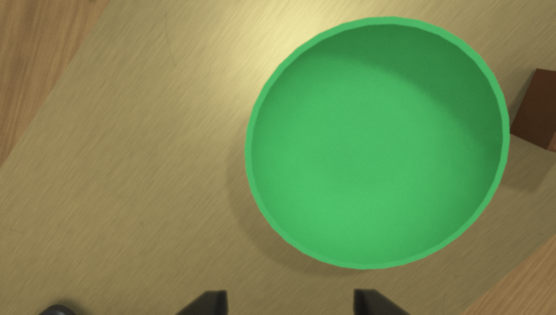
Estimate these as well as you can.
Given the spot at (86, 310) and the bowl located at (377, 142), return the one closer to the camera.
bowl located at (377, 142)
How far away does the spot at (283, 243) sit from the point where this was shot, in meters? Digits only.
0.227
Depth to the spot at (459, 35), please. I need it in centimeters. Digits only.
19.1
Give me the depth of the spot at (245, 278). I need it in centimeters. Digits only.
23.4
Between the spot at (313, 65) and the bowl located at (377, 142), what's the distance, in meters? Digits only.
0.054
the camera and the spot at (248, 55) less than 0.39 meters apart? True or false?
True.
